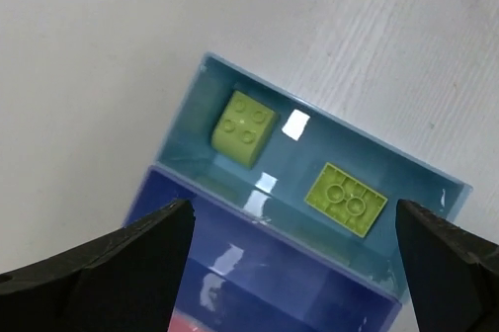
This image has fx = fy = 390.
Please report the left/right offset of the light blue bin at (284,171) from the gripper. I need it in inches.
Probably 0.4 inches left.

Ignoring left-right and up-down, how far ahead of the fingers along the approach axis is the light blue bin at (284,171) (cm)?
Looks like 9.7 centimeters.

